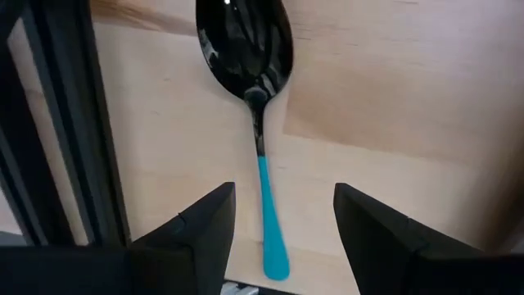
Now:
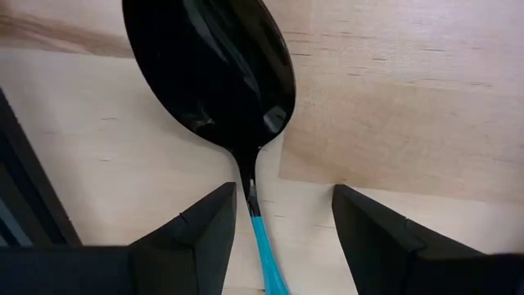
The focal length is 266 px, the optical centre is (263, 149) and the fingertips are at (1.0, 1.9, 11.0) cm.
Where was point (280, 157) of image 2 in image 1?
[285, 117]
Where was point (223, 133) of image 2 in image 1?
[241, 82]
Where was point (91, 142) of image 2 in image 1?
[149, 96]
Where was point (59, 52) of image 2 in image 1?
[143, 29]
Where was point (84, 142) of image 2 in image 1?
[143, 96]
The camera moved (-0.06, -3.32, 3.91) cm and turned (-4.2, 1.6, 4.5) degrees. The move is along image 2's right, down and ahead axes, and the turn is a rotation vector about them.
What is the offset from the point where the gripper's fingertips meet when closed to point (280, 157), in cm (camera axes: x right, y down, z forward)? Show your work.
Same point in image 1: (285, 117)
Lens distortion: small
With the camera's turn undone = (285, 117) rotated by (4.2, -1.6, -4.5) degrees = (274, 96)
Disparity in y = 96 - 157 = -61 px
Pixels from centre = 96 - 149 = -53 px
Depth = (focal length · move down - pixels from centre · move ahead) / disparity = (266 · (-3.32) - (-53) · 3.91) / (-61) = (-883.12 - (-207.23)) / (-61) = -675.89 / (-61) = 11.1 cm
Right of the camera = (x - centre x) · depth / focal length = (280 - 263) · 11.1 / 266 = 0.7 cm
Down from the camera = (y - centre y) · depth / focal length = (157 - 149) · 11.1 / 266 = 0.3 cm
From the fingertips = (right, down, depth) - fingertips = (0.7, 0.3, 11.1) - (1.0, 1.9, 11.0) = (-0.3, -1.6, 0.1) cm
Is that point where the fingertips would close? maybe
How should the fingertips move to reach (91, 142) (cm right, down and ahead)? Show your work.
Same point in image 1: (149, 96)
Lens distortion: small
With the camera's turn undone = (149, 96) rotated by (4.2, -1.6, -4.5) degrees = (133, 84)
Disparity in y = 84 - 142 = -58 px
Pixels from centre = 84 - 149 = -65 px
Depth = (focal length · move down - pixels from centre · move ahead) / disparity = (266 · (-3.32) - (-65) · 3.91) / (-58) = (-883.12 - (-254.15)) / (-58) = -628.97 / (-58) = 10.8 cm
Right of the camera = (x - centre x) · depth / focal length = (91 - 263) · 10.8 / 266 = -7.0 cm
Down from the camera = (y - centre y) · depth / focal length = (142 - 149) · 10.8 / 266 = -0.3 cm
From the fingertips = (right, down, depth) - fingertips = (-7.0, -0.3, 10.8) - (1.0, 1.9, 11.0) = (-8.0, -2.2, -0.2) cm
Is that point where the fingertips would close? no
